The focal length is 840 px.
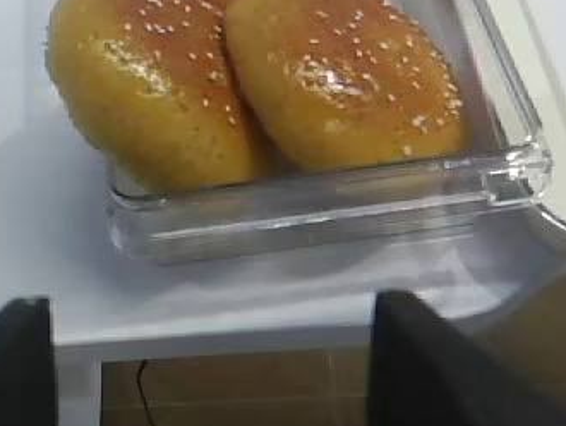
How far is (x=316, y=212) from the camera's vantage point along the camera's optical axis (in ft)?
0.83

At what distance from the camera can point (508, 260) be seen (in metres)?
0.29

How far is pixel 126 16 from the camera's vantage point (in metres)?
0.25

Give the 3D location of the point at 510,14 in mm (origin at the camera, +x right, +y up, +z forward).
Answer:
(94, 83, 361)

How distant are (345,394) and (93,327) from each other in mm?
834

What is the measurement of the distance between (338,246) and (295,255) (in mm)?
15

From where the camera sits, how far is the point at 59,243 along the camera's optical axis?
0.29 m

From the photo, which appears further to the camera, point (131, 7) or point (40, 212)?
point (40, 212)

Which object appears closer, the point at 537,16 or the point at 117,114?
the point at 117,114

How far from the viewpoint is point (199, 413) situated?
1.06 meters

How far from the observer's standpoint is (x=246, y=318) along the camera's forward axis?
276 mm

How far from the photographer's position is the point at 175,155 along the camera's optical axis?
250mm

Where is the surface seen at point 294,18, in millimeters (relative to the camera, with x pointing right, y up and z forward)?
(3, 62, 267)

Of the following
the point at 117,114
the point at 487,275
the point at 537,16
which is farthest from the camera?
the point at 537,16

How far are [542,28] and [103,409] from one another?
2.766 ft

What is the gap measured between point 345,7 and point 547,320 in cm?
95.5

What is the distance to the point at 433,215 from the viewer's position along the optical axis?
0.26 meters

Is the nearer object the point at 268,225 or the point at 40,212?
the point at 268,225

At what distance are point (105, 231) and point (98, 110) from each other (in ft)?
0.21

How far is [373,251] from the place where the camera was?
0.953ft

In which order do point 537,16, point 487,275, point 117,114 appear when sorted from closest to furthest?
point 117,114 → point 487,275 → point 537,16

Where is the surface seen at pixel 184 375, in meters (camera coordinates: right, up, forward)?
(-0.127, -0.209, 1.082)

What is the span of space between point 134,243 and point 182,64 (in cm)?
5.7
